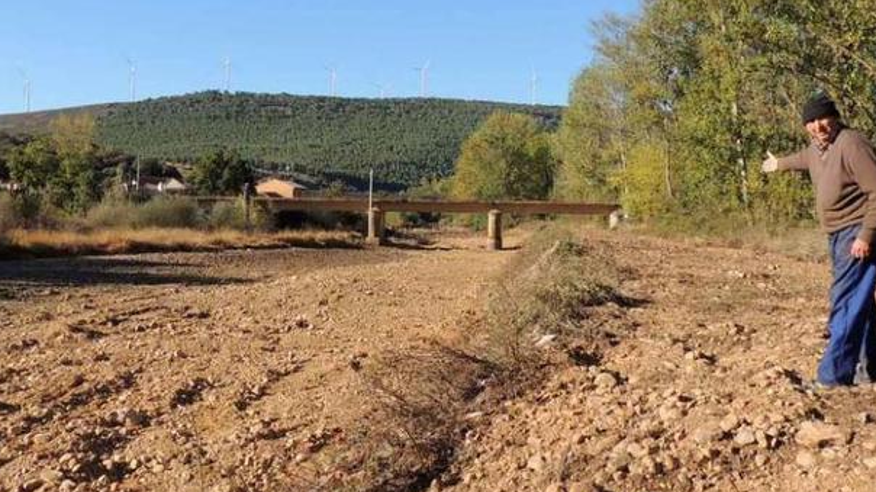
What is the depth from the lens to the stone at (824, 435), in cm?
417.2
